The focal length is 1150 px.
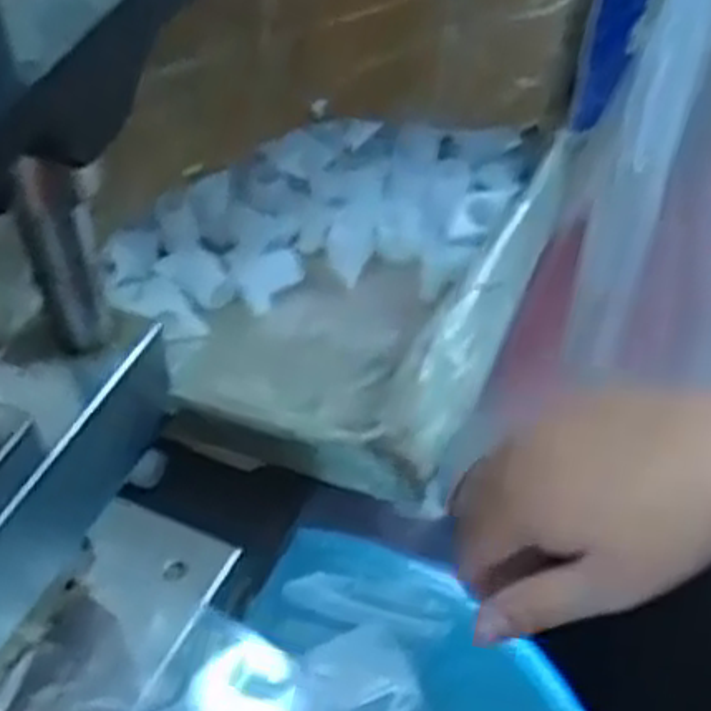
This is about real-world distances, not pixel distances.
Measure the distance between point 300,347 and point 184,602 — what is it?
0.130 metres

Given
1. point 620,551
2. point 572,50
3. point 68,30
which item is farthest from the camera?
point 572,50

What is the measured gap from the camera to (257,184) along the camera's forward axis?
1.864 ft

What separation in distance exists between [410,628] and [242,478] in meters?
0.179

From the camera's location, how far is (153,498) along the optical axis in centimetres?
50.5

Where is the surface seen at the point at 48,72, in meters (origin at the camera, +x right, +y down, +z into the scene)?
(-0.062, -0.057, 0.231)

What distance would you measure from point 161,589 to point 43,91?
0.896 ft

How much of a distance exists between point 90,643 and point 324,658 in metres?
0.236

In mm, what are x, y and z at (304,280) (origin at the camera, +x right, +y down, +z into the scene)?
(-25, -35, 544)

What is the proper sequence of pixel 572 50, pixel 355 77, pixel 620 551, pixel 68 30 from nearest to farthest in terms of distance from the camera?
pixel 68 30
pixel 620 551
pixel 355 77
pixel 572 50

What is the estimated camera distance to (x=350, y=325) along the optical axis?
1.753 feet

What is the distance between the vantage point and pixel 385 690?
2.004ft

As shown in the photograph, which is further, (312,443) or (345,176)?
(345,176)

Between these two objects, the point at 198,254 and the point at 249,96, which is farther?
the point at 198,254

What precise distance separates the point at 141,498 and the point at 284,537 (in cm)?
6.6

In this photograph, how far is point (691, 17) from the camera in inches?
21.58

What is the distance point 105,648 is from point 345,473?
0.118 m

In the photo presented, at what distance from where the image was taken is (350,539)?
2.109 feet

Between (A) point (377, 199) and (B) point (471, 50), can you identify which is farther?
(A) point (377, 199)

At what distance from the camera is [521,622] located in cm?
45.3

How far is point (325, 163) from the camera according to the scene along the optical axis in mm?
565

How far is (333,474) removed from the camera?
0.471 meters

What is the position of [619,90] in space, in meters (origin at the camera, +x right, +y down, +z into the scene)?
(0.126, -0.126, 0.568)
